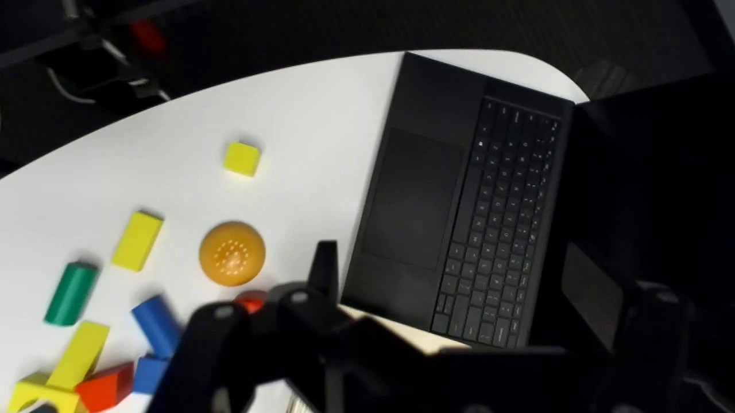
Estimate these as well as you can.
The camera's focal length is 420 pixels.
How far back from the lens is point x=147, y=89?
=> 413 millimetres
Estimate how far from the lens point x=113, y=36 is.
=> 340 millimetres
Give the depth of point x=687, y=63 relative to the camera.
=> 1505 millimetres
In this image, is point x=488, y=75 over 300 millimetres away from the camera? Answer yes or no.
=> Yes
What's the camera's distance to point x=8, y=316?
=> 436 millimetres
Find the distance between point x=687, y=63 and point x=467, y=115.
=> 1484 millimetres
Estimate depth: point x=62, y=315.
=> 421 millimetres
